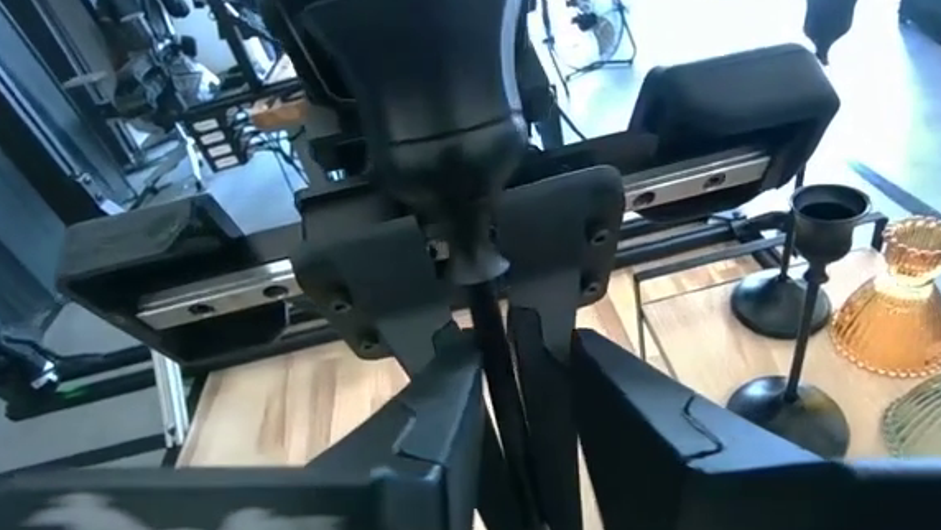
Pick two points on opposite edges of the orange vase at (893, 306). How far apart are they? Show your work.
Actual span ~ 10.2 cm
Edges: (887, 374), (901, 221)
Span in pixels = sqrt((901 - 887)**2 + (374 - 221)**2) = 154 px
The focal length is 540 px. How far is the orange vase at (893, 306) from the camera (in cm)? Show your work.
Distance from the camera = focal length * actual span / span in pixels = 540 * 10.2 / 154 = 35.8 cm
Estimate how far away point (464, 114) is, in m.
0.100
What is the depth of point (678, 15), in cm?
351.9
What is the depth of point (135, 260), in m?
0.108
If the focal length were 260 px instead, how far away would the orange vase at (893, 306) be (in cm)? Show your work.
Distance from the camera = focal length * actual span / span in pixels = 260 * 10.2 / 154 = 17.2 cm
